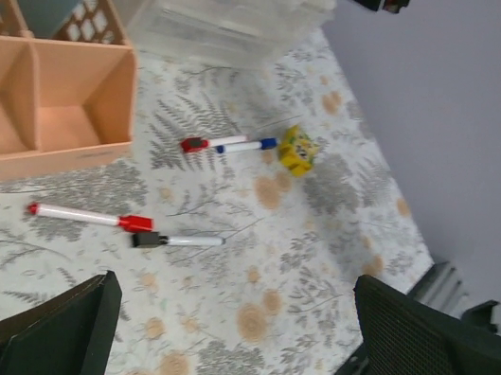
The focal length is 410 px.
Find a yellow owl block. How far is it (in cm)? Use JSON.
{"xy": [298, 150], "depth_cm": 56.9}
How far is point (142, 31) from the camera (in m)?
0.422
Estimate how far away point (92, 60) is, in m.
0.318
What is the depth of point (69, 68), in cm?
31.7
